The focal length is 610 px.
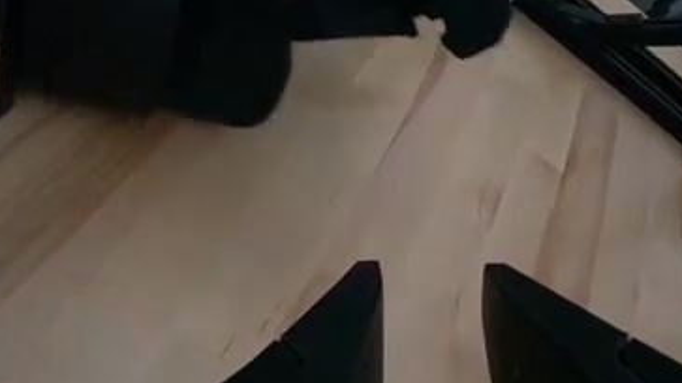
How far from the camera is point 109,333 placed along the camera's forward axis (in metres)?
0.281

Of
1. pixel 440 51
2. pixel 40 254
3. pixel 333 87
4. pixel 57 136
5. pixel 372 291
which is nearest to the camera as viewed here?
pixel 372 291

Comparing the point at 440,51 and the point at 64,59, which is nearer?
the point at 64,59

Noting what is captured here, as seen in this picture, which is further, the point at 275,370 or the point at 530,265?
the point at 530,265

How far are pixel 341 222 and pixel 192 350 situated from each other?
0.118 metres

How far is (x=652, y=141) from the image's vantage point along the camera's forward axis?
0.602 meters

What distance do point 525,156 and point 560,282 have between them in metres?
0.110

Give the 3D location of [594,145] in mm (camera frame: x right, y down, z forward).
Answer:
(234, -42, 546)

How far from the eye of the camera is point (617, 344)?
72mm

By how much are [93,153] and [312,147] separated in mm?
130

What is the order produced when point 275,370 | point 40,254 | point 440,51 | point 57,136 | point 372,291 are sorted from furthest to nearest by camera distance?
1. point 440,51
2. point 57,136
3. point 40,254
4. point 372,291
5. point 275,370

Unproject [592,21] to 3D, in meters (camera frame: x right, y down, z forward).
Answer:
(0.254, -0.171, 0.596)

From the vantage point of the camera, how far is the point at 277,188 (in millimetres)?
362

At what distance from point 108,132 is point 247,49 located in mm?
87

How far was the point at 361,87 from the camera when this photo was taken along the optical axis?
0.438 m

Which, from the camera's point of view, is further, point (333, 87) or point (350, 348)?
point (333, 87)

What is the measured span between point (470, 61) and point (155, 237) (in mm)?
320

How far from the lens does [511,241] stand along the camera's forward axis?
432 millimetres

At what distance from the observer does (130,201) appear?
31.7 centimetres

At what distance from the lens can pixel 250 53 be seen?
319 millimetres

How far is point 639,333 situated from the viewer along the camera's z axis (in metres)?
0.447

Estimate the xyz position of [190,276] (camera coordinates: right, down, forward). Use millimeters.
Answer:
(-75, 43, 311)

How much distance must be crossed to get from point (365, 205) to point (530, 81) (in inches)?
9.87
